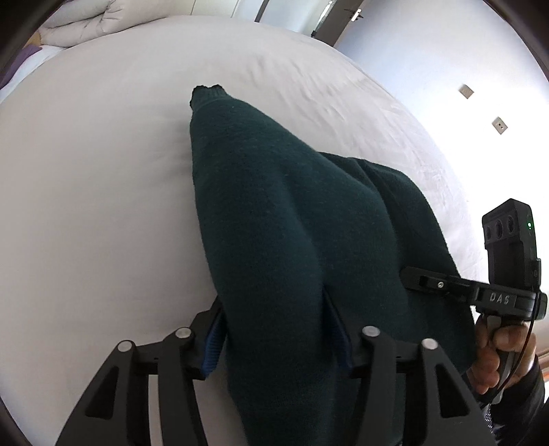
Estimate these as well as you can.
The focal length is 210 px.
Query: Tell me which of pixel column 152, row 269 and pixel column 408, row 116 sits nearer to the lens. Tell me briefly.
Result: The nearer one is pixel column 152, row 269.
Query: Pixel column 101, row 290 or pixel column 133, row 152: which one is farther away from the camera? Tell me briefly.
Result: Pixel column 133, row 152 is deeper.
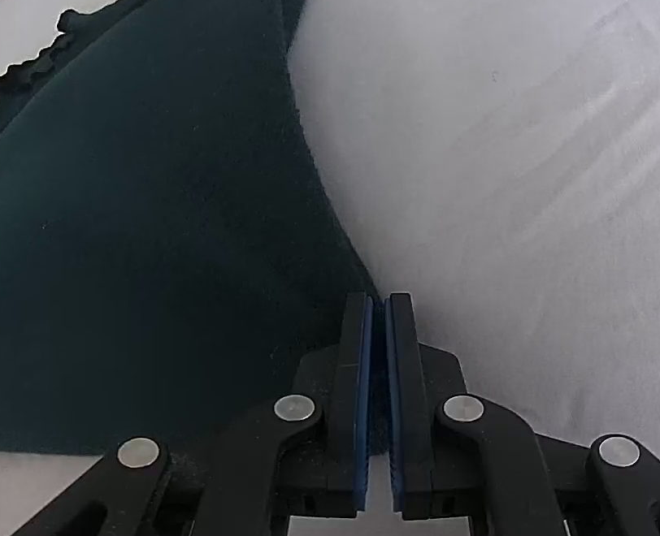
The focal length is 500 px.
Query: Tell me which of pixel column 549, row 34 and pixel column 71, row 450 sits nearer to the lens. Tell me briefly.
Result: The nearer one is pixel column 549, row 34.
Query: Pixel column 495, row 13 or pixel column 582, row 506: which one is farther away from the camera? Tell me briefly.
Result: Pixel column 495, row 13 is deeper.
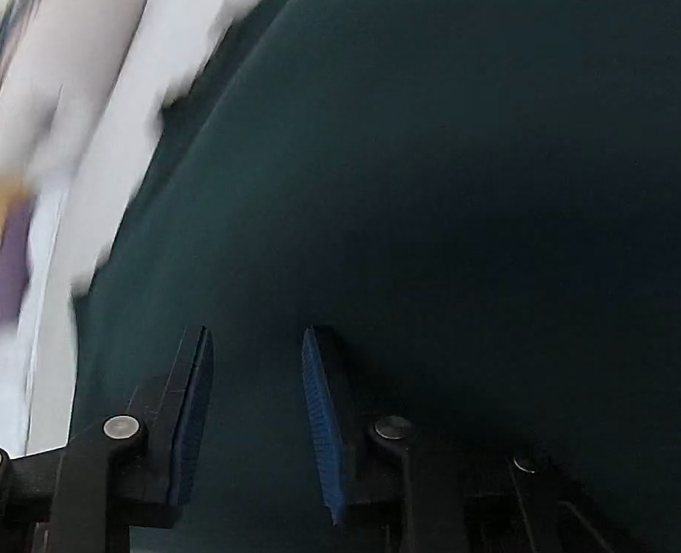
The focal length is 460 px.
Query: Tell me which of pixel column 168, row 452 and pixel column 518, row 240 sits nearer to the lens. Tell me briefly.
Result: The nearer one is pixel column 168, row 452.
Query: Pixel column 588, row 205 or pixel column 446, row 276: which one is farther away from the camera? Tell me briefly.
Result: Pixel column 446, row 276 is deeper.
